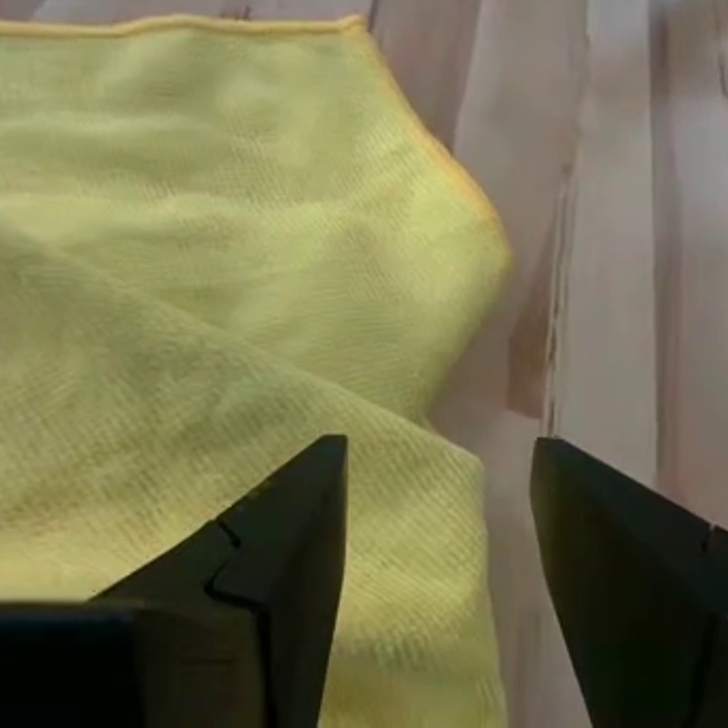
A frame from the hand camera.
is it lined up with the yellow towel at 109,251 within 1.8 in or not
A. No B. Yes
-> A.
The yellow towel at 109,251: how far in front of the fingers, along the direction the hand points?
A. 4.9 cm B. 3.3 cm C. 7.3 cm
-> C.
